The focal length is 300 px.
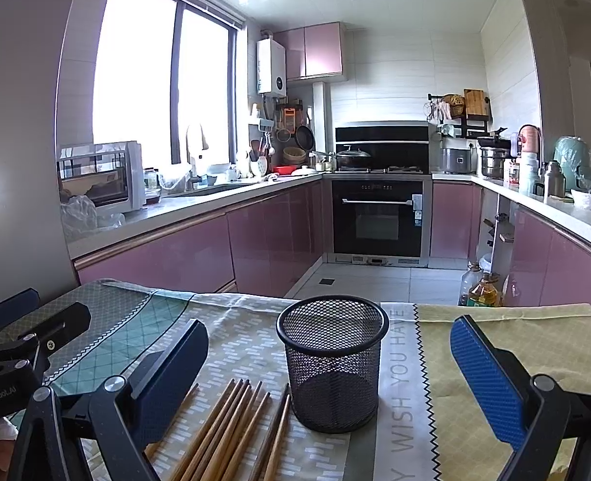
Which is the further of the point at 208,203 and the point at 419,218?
the point at 419,218

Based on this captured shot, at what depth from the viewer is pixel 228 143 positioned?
2.408 meters

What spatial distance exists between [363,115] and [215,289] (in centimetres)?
228.3

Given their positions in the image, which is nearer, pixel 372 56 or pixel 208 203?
pixel 208 203

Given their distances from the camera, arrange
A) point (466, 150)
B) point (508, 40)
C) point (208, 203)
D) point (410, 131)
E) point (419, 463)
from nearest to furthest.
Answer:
point (419, 463) < point (208, 203) < point (508, 40) < point (466, 150) < point (410, 131)

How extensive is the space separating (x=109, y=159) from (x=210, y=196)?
1.614 ft

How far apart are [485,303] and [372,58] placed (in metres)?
2.445

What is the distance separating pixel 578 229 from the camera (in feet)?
1.685

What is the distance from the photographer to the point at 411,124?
2453 mm

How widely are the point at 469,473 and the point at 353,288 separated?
6.555 ft

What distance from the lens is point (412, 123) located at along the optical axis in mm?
2449

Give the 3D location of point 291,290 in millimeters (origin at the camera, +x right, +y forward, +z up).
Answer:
(-30, 1988, -335)

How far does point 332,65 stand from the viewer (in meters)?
2.412

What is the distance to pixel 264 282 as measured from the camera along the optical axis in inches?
63.26

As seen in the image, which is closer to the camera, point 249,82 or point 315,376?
point 315,376

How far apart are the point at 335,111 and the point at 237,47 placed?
1155 mm

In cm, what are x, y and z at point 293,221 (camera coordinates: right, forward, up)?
(-1.2, 198.7, 12.6)

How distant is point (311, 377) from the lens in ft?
0.681

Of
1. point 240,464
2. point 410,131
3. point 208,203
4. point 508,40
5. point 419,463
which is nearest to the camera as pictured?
point 419,463

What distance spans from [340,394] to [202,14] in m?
2.494

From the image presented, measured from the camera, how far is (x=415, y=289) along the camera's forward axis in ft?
6.546

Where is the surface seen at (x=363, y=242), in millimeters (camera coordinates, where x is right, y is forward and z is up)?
(573, 2486, -17)

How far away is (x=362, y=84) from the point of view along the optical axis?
2604 mm
